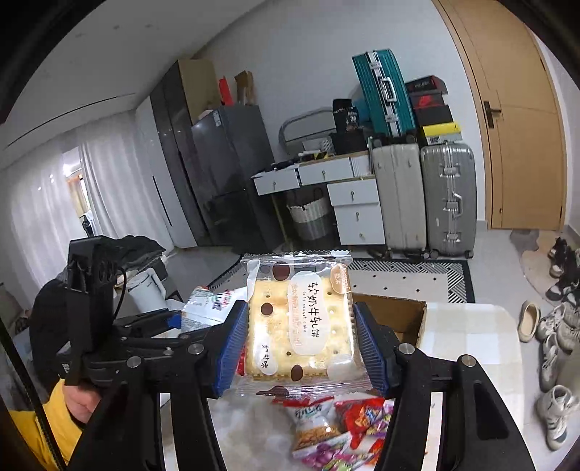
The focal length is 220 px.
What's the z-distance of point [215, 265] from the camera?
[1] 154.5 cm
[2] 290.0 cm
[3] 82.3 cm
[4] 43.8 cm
2
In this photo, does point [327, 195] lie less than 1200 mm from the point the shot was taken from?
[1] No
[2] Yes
1
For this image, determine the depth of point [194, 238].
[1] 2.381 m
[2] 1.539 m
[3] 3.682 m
3
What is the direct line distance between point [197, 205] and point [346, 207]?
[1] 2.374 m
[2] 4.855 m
1
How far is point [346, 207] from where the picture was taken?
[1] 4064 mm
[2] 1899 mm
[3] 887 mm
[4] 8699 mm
2
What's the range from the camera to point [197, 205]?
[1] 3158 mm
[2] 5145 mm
1
